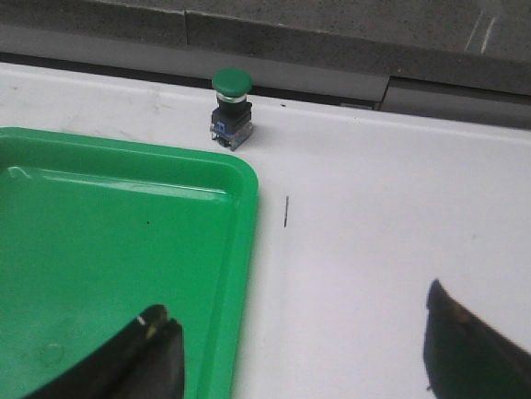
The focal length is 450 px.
Give the straight-line distance between the green button located at <232, 82> and the tool tip. Round it.
=> about 0.35 m
